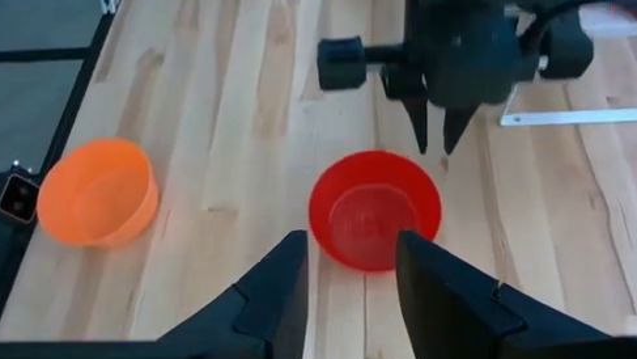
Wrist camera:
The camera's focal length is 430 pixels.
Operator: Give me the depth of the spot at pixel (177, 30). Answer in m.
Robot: 0.587 m
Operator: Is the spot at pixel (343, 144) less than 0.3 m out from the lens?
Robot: Nope
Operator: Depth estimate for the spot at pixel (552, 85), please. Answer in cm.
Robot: 47.6 cm
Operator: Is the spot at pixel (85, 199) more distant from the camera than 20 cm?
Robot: Yep
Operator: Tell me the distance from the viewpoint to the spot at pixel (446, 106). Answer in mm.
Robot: 260 mm
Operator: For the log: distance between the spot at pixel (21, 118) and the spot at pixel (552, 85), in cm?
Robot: 187.1 cm
